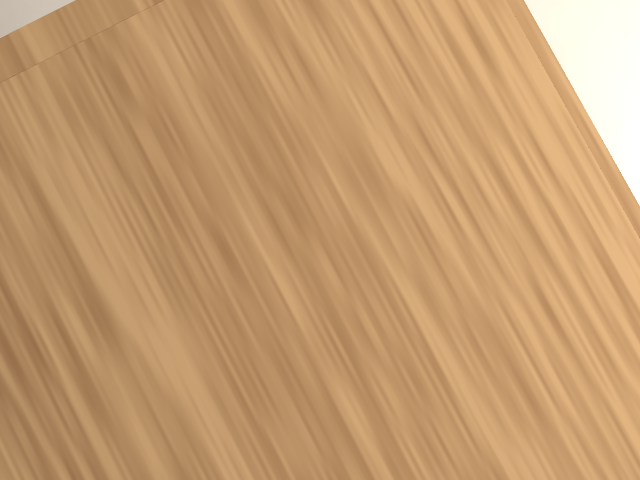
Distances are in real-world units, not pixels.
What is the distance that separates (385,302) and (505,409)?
0.127 ft

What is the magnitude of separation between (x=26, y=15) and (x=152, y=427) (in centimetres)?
54.3

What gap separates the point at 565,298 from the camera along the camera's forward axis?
26.9 cm

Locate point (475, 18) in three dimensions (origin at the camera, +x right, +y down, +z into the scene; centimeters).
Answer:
(3.9, -5.6, 27.7)

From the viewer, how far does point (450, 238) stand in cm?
27.1

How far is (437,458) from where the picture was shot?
0.869ft

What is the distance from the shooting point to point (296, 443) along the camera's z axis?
0.265 m

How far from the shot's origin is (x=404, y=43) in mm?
276

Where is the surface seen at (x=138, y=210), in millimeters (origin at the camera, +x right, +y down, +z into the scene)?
(-45, -7, 272)

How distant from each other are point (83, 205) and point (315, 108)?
0.204 ft

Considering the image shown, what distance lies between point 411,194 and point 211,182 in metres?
0.049

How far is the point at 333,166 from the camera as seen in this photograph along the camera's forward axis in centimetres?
27.3

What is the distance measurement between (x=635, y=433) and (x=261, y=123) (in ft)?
0.388

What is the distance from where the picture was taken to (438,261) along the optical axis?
27.0 cm

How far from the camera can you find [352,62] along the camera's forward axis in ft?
0.905

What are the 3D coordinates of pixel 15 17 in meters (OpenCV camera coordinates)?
(-0.206, -0.150, 0.746)

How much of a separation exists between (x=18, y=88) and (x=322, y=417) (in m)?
0.111

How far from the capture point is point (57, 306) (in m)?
0.269
